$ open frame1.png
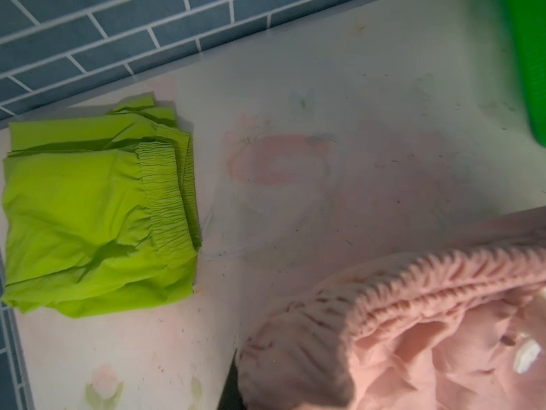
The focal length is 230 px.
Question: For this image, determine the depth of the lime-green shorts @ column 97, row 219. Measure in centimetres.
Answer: The depth is 31 centimeters.

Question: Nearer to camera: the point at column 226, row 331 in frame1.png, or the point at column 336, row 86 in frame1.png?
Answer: Pretty sure it's the point at column 226, row 331 in frame1.png.

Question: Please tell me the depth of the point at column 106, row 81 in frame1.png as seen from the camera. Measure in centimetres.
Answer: Around 37 centimeters.

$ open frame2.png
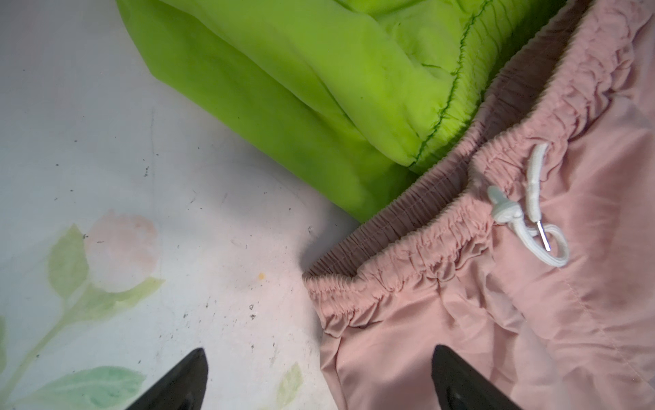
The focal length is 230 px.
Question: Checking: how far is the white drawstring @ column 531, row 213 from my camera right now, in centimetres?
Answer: Roughly 13 centimeters.

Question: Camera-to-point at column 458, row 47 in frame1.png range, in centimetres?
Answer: Its depth is about 44 centimeters.

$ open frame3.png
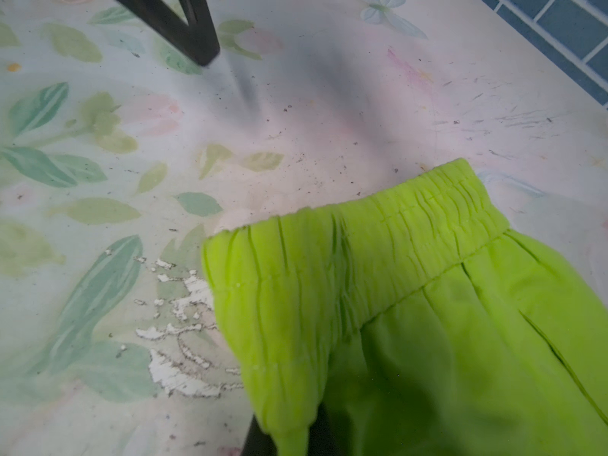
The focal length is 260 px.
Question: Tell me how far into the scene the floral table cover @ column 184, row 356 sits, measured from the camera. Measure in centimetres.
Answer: About 11 centimeters from the camera.

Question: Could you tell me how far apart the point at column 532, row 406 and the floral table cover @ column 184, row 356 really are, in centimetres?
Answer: approx 18 centimeters

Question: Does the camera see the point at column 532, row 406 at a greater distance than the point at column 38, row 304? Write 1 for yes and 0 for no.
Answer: 1

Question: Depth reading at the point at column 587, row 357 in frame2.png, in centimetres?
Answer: Close to 19 centimeters.

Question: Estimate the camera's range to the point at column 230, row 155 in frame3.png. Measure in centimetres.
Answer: About 17 centimeters.

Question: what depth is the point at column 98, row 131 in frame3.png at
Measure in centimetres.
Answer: 15 centimeters or so.

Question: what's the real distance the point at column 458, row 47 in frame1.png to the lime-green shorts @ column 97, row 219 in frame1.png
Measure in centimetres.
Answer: Looks like 63 centimeters.

